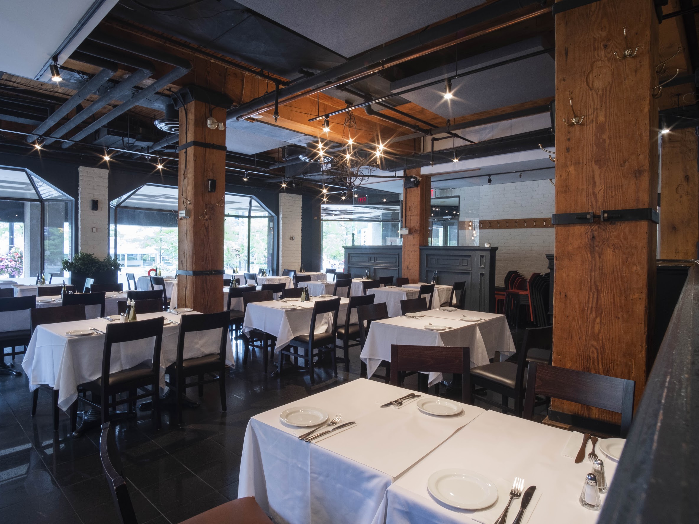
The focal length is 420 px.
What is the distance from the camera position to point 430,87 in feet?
17.2

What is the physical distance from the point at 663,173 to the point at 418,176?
4643 millimetres

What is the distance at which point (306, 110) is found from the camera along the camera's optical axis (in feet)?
22.4

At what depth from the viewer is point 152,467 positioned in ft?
9.48

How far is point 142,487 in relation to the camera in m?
2.67

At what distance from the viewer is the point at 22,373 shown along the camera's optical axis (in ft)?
15.7

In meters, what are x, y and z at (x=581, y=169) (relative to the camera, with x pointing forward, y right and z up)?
(2.41, 1.30, 0.52)

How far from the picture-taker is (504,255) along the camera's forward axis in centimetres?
1148

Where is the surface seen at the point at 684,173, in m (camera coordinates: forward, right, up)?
(6.47, 5.00, 1.32)

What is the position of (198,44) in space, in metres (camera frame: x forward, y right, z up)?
(4.35, -1.58, 2.27)

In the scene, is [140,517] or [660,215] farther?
[660,215]

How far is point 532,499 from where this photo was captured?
4.14ft

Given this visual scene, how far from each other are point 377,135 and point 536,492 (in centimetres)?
805

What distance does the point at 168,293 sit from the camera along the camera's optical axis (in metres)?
9.13

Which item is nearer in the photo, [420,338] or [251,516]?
[251,516]

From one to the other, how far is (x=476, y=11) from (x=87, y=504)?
4532 mm

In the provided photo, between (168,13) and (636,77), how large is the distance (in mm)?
3787

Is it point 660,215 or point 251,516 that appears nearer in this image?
point 251,516

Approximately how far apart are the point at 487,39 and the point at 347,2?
7.44 ft

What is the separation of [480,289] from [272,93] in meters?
5.85

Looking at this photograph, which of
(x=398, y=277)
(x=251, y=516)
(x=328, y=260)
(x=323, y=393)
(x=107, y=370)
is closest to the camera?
(x=251, y=516)

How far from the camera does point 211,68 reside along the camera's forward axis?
19.0 feet

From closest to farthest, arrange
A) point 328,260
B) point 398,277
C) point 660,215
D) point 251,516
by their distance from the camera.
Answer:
1. point 251,516
2. point 660,215
3. point 398,277
4. point 328,260
